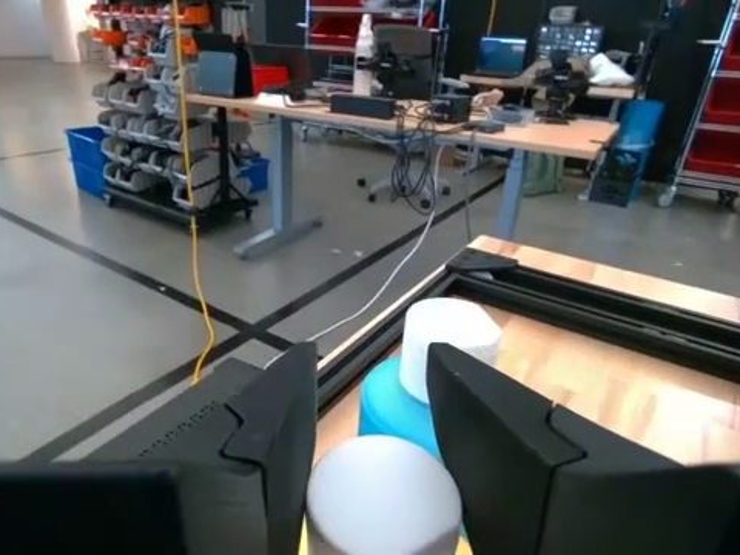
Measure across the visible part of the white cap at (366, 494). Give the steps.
True size ≈ 2.6 cm
Edges: (309, 494), (458, 494)
Size in pixels = 458 - 309 = 149 px
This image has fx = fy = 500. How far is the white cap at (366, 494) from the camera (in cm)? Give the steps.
Depth = focal length * true size / size in pixels = 500 * 2.6 / 149 = 8.7 cm
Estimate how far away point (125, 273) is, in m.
2.396
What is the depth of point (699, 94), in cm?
343.3
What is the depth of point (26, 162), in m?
4.035
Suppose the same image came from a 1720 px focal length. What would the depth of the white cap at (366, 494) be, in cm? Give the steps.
Depth = focal length * true size / size in pixels = 1720 * 2.6 / 149 = 30.0 cm
